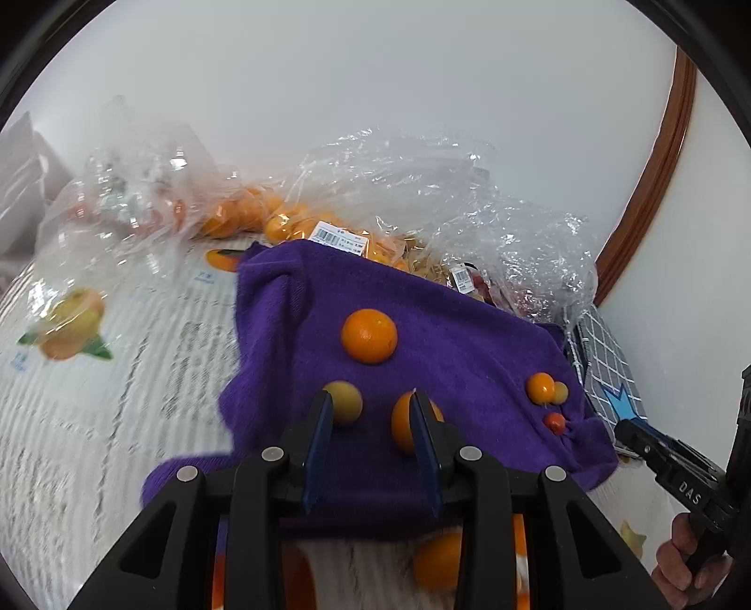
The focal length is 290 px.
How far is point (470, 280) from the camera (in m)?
0.346
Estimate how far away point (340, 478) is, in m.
0.136
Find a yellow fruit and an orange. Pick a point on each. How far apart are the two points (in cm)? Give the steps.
Yellow fruit: at (345, 397), depth ~ 15.4 cm
Orange: at (369, 331), depth ~ 19.5 cm
Offset across the image ~ 3.7 cm
Depth offset = 19.5 - 15.4 = 4.1 cm
Total distance = sqrt(offset across the image**2 + depth offset**2) = sqrt(3.7**2 + 4.1**2) = 5.5 cm
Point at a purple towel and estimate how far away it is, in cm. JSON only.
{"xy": [470, 354], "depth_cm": 27.4}
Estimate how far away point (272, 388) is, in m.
0.138
